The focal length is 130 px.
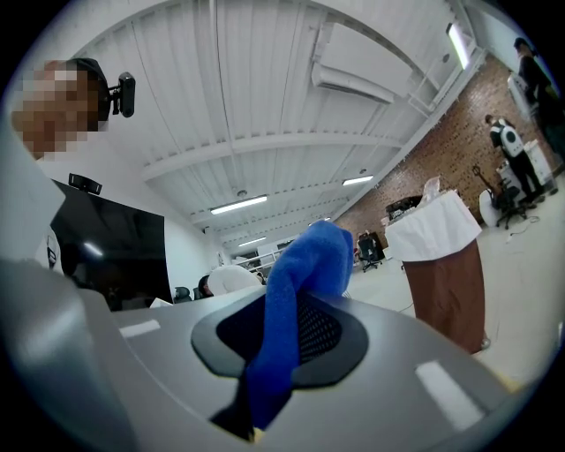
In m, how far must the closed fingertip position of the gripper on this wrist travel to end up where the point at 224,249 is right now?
5.056

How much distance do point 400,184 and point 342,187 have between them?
73.50 inches

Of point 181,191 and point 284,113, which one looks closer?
point 284,113

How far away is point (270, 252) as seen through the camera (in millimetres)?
4673

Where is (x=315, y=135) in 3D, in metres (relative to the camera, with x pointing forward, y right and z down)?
(2.052, 0.555, -1.505)

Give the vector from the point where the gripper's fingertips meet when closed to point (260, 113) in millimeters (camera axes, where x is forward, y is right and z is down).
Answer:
(1386, -300, -1516)

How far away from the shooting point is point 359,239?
3.754 meters

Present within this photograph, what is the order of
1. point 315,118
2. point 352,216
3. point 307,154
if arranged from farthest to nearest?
point 352,216, point 307,154, point 315,118

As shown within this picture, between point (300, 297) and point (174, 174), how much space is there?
105.04 inches

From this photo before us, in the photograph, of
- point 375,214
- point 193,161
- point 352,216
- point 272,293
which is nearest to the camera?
point 272,293

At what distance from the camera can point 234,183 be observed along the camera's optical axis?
261.6 cm

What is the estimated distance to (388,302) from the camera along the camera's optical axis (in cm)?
150.4

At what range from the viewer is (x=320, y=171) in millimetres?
3232

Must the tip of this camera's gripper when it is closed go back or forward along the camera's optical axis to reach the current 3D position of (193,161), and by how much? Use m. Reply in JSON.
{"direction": "forward", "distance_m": 1.485}

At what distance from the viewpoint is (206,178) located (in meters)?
2.210

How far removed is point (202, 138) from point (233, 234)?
3436 mm

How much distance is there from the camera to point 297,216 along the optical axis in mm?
4868

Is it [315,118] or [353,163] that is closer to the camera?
[315,118]

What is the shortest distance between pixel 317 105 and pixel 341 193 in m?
3.607

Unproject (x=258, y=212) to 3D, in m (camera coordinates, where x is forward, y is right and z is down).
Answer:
(4.058, -0.786, -0.296)

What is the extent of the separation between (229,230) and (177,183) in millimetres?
2625

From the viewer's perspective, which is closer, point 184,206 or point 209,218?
point 184,206

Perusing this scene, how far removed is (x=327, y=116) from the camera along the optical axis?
5.878 feet

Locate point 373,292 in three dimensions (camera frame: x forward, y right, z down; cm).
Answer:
(207.3, 171.3, 134.7)

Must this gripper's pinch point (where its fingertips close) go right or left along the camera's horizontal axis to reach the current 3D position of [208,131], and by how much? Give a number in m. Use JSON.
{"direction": "left", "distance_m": 1.007}

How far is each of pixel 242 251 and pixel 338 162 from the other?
422.7 cm

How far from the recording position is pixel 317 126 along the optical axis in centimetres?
195.5
